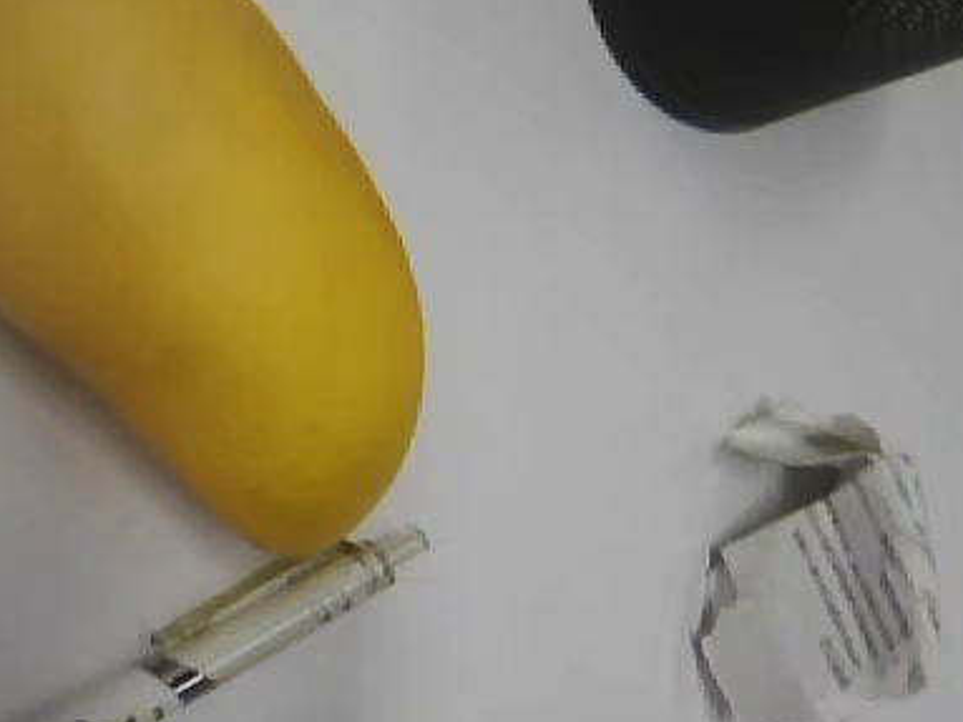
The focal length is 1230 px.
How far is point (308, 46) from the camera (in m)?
0.252
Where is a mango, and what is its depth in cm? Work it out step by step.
Location: (159, 232)
Edges: (31, 341), (303, 68)
Size in pixels = √((303 - 31)² + (341 - 68)²) = 385 px
True size ≈ 6.3 cm
Distance from the camera = focal length × true size / size in pixels = 1230 × 6.3 / 385 = 20.1 cm
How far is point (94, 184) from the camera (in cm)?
18.1
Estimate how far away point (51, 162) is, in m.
0.181
